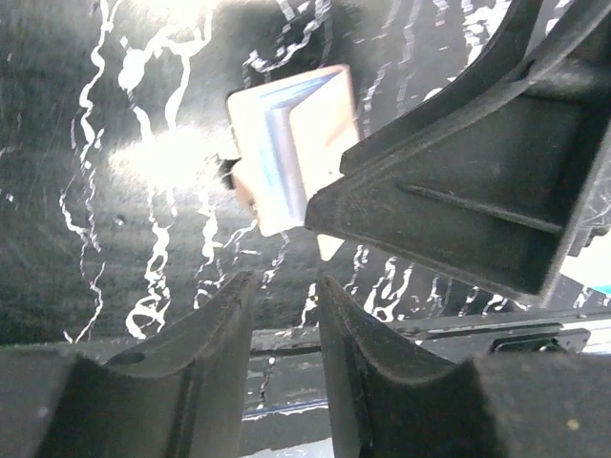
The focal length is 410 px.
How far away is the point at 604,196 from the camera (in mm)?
133

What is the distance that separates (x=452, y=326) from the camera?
1.504 feet

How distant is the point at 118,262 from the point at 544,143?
247mm

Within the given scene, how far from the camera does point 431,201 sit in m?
0.136

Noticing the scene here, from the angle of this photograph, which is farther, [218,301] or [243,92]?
[243,92]

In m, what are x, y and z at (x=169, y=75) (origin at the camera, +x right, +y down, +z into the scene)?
(-0.079, -0.088, 0.235)

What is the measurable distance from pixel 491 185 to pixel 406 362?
0.255ft

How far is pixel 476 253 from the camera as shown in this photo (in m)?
0.135

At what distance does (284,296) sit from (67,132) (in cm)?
19.6

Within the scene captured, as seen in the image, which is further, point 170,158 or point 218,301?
point 170,158

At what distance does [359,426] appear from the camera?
0.072 metres

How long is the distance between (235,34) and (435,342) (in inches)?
14.65

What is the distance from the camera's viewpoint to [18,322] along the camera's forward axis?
0.256 meters

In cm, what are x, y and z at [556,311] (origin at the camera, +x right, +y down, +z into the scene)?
(32.5, 10.7, 54.2)

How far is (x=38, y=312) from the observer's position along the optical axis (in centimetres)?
25.9

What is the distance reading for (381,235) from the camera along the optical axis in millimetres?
144

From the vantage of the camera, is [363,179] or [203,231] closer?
[363,179]
